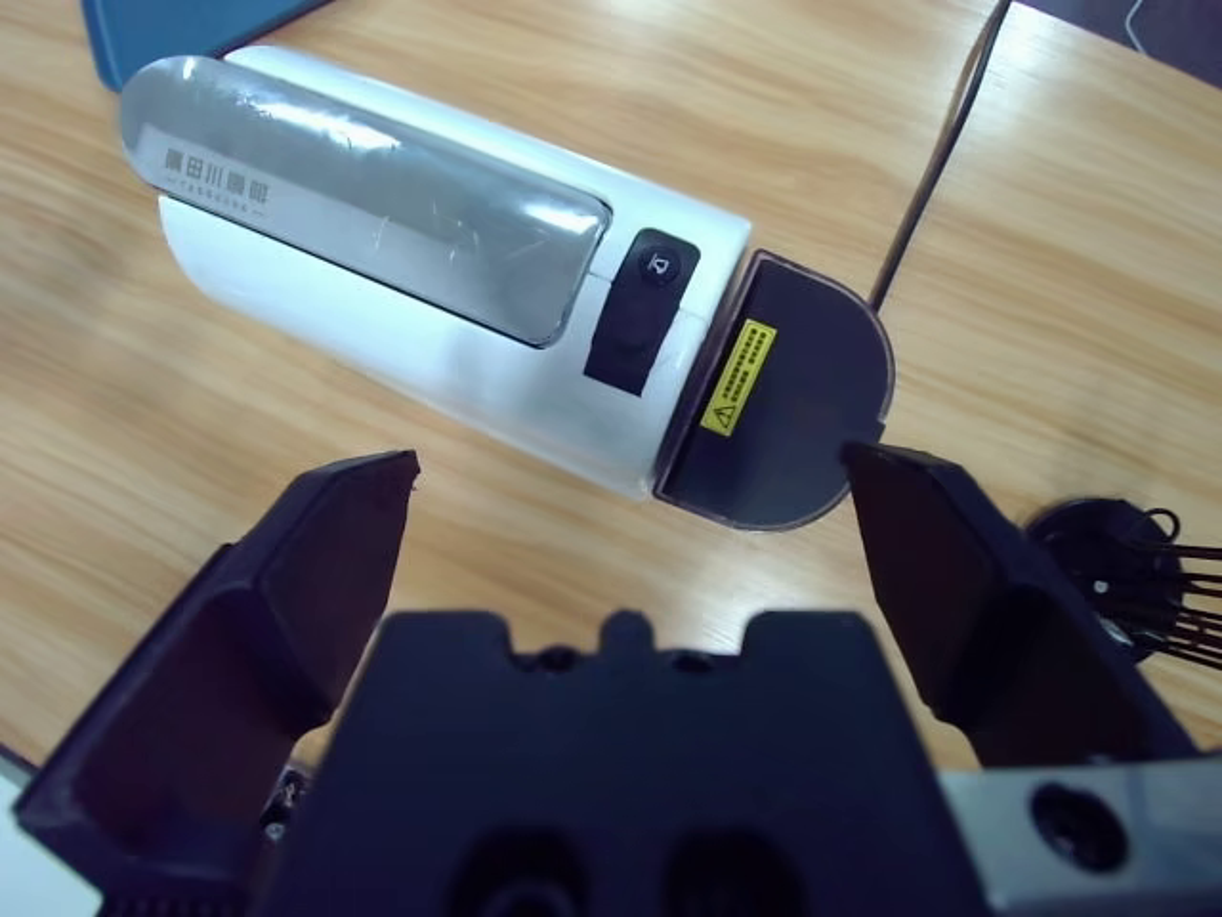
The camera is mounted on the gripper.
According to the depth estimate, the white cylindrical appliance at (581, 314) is 17.1 centimeters from the camera.
